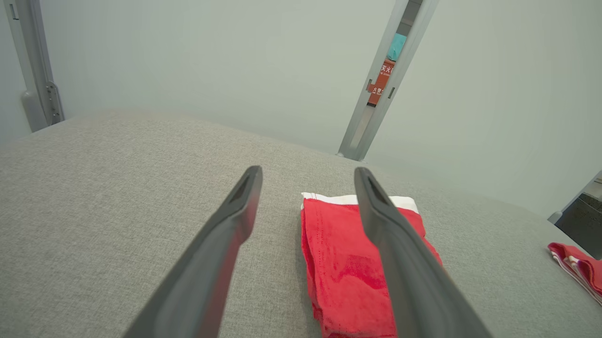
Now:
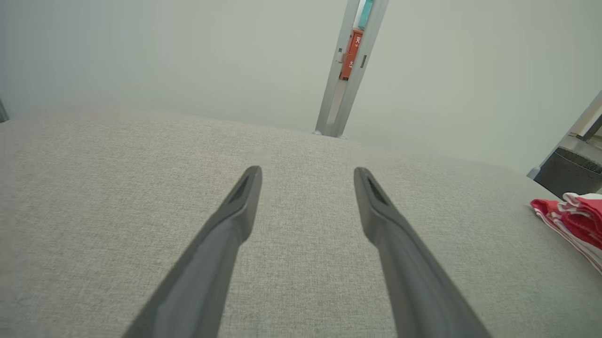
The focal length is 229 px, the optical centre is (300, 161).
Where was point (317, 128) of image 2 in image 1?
[340, 151]
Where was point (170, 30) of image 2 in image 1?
[219, 49]
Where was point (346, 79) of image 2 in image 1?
[373, 105]
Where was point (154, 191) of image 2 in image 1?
[205, 193]
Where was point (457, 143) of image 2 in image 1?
[478, 179]
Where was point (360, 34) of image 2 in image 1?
[391, 65]
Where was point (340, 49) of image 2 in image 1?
[371, 80]
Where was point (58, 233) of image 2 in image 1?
[126, 219]
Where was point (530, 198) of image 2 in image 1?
[548, 241]
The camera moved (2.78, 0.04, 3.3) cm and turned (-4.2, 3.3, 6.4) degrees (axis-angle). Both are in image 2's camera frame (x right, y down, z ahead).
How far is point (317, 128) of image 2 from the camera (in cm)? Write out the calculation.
Match in image 1: (340, 151)
Lens distortion: small
Without the rotation = (340, 151) rotated by (4.2, -3.3, -6.4) degrees = (324, 131)
Shift in x = 324 − 317 = 7 px, too small to triangulate
Depth by eye ≈ 77.3 cm
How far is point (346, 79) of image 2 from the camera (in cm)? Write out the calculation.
Match in image 1: (373, 105)
Lens distortion: small
Without the rotation = (373, 105) rotated by (4.2, -3.3, -6.4) degrees = (353, 81)
Shift in x = 353 − 346 = 7 px, too small to triangulate
Depth by eye ≈ 70.1 cm
